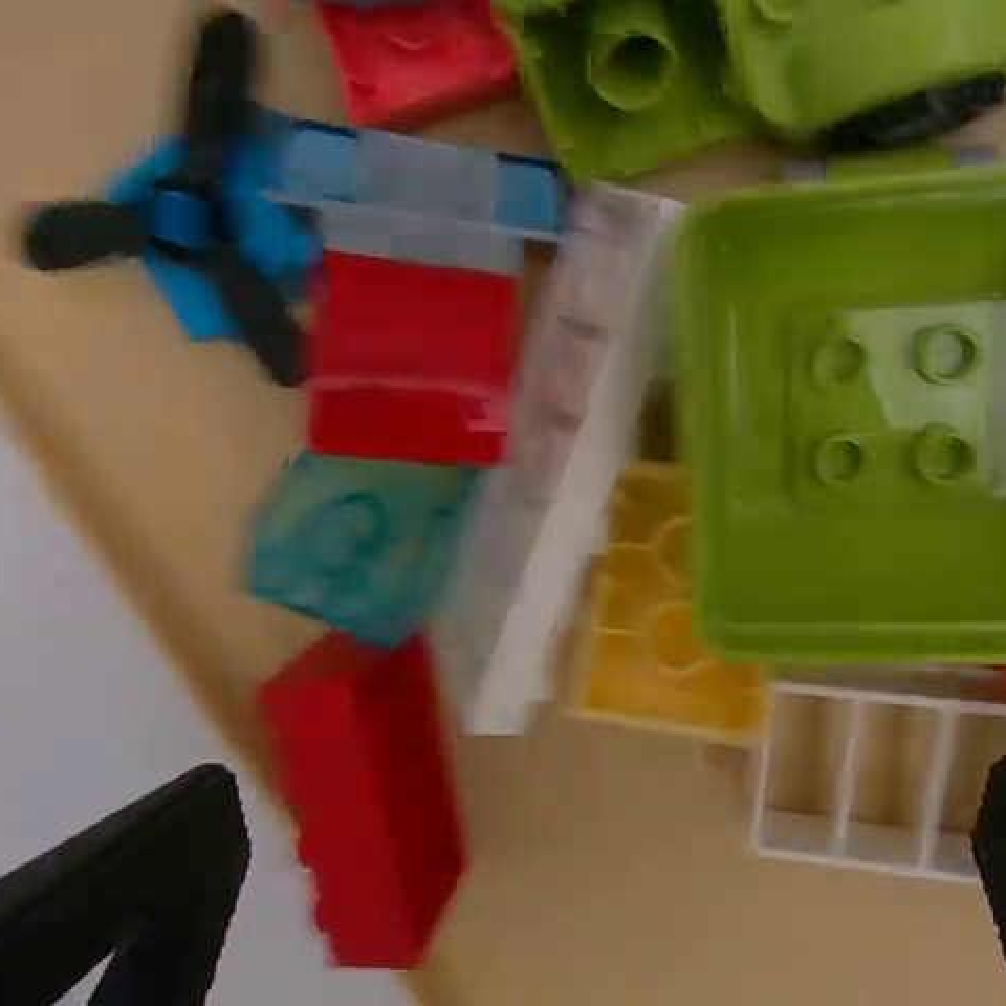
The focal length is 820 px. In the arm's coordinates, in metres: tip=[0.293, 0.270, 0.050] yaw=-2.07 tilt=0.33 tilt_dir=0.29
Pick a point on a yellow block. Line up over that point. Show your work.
Yellow block: pixel (654, 650)
Going straight down, the gripper lands at: (676, 653)
Error right in the picture ≈ -0.004 m
Error up in the picture ≈ 0.000 m
Picture right, in the arm's axes = (cos(yaw), sin(yaw)) = (cos(-2.07), sin(-2.07)) = (-0.479, -0.878)
Picture up, in the arm's axes = (-sin(yaw), cos(yaw)) = (0.878, -0.479)
Move = error right × picture right + error up × picture up = -0.004 × (-0.479, -0.878) + 0.000 × (0.878, -0.479) = (0.002, 0.004) m
New position = tip + move = (0.293, 0.270) + (0.002, 0.004) = (0.295, 0.274) m
Length of the move = √(0.002² + 0.004²) = 0.004 m
Lined up before the move (within 0.02 m)? 0.004 < 0.02, so yes
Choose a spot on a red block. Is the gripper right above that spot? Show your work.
Red block: pixel (372, 807)
Going straight down, the gripper lands at: (676, 653)
Error right in the picture ≈ -0.059 m
Error up in the picture ≈ -0.036 m
Picture right, in the arm's axes = (cos(yaw), sin(yaw)) = (cos(-2.07), sin(-2.07)) = (-0.479, -0.878)
Picture up, in the arm's axes = (-sin(yaw), cos(yaw)) = (0.878, -0.479)
Move = error right × picture right + error up × picture up = -0.059 × (-0.479, -0.878) + (-0.036) × (0.878, -0.479) = (-0.003, 0.069) m
New position = tip + move = (0.293, 0.270) + (-0.003, 0.069) = (0.290, 0.339) m
Length of the move = √((-0.003)² + 0.069²) = 0.069 m
Lined up (within 0.02 m)? 0.069 ≥ 0.02, so no
